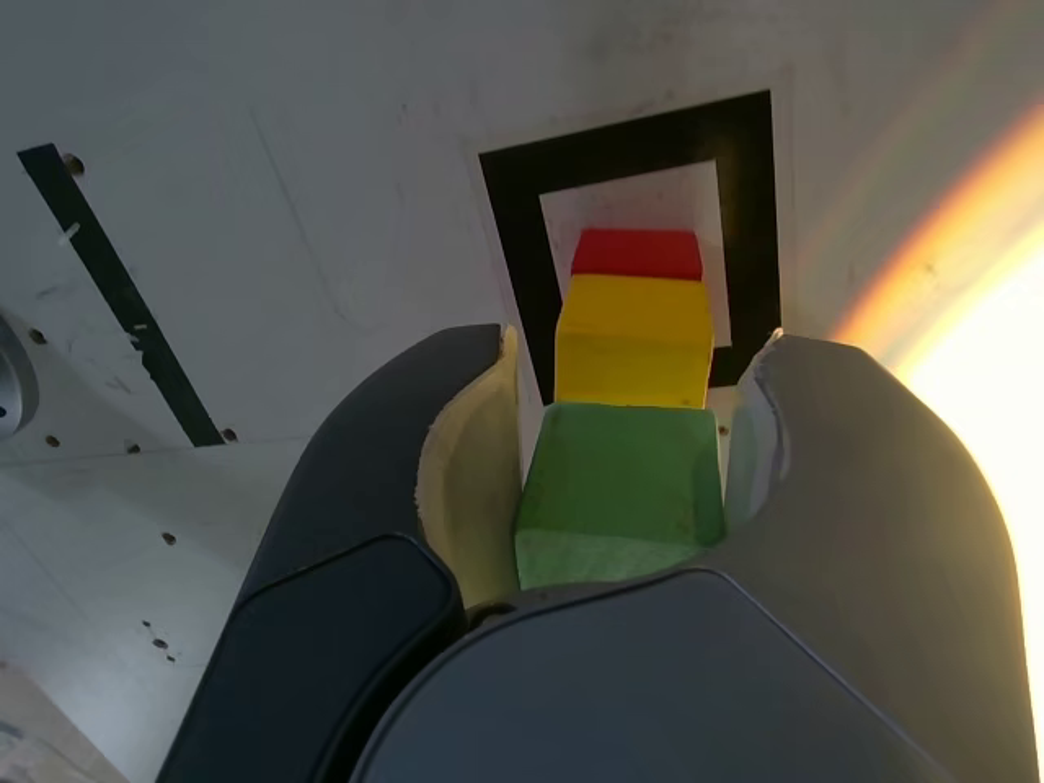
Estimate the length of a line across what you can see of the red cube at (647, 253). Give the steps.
Real size ≈ 4.1 cm
Endpoints: (577, 251), (701, 255)
Apparent size = √((701 - 577)² + (255 - 251)²) = 124 px
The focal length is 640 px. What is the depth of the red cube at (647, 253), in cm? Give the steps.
Distance = focal length · real size / apparent size = 640 · 4.1 / 124 = 21.2 cm
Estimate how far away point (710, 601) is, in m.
0.060
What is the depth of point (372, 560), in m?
0.071
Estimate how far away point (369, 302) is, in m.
0.266
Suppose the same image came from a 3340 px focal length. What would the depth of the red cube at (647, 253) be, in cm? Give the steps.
Distance = focal length · real size / apparent size = 3340 · 4.1 / 124 = 110.4 cm
